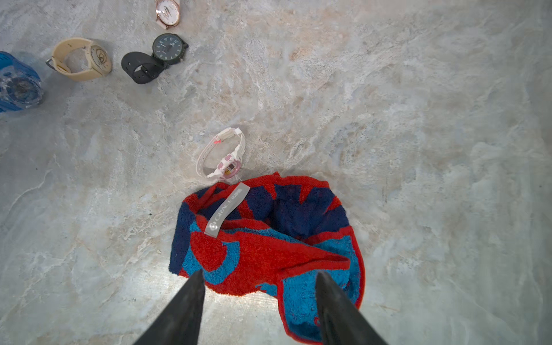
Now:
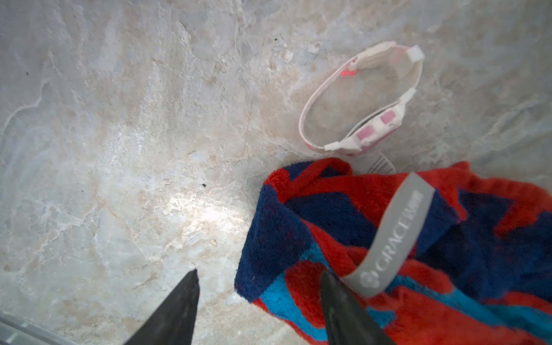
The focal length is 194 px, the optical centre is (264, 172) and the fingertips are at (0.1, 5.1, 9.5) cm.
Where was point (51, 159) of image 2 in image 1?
[45, 219]
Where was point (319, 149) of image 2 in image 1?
[210, 179]
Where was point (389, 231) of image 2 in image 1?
[222, 205]
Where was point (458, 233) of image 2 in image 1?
[278, 205]
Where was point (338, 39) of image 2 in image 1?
[212, 128]
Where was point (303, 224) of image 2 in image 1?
[195, 212]
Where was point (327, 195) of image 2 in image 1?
[217, 202]
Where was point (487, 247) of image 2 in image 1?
[293, 209]
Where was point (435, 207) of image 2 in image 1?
[261, 193]
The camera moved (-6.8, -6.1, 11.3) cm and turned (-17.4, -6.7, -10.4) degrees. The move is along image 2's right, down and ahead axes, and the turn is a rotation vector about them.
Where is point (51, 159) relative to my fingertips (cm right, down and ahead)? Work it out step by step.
In image 1: (45, 219)
Lens distortion: small
Without the rotation = (45, 219) rotated by (17.4, 6.7, 10.4) degrees = (91, 124)
Parallax in x = 91 − 51 = 40 px
Pixels from centre = 91 − 264 = -173 px
Depth = (focal length × move right − pixels from centre × move ahead) / parallax = (194 × (-6.8) − (-173) × 11.3) / 40 = (-1319.2 − (-1954.9)) / 40 = 635.7 / 40 = 15.9 cm
Right of the camera = (x − centre x) × depth / focal length = (51 − 264) × 15.9 / 194 = -17.5 cm
Down from the camera = (y − centre y) × depth / focal length = (159 − 172) × 15.9 / 194 = -1.1 cm
Offset = (right, down, depth) − fingertips = (-17.5, -1.1, 15.9) − (0.1, 5.1, 9.5) = (-17.6, -6.2, 6.4) cm
Between the fingers? no
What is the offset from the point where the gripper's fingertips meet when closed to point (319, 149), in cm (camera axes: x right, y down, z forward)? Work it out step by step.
In image 1: (210, 179)
Lens distortion: small
Without the rotation = (210, 179) rotated by (17.4, 6.7, 10.4) degrees = (237, 111)
Parallax in x = 237 − 319 = -82 px
Pixels from centre = 237 − 264 = -27 px
Depth = (focal length × move right − pixels from centre × move ahead) / parallax = (194 × (-6.8) − (-27) × 11.3) / (-82) = (-1319.2 − (-305.1)) / (-82) = -1014.1 / (-82) = 12.4 cm
Right of the camera = (x − centre x) × depth / focal length = (319 − 264) × 12.4 / 194 = 3.5 cm
Down from the camera = (y − centre y) × depth / focal length = (149 − 172) × 12.4 / 194 = -1.5 cm
Offset = (right, down, depth) − fingertips = (3.5, -1.5, 12.4) − (0.1, 5.1, 9.5) = (3.4, -6.6, 2.9) cm
Between the fingers? no
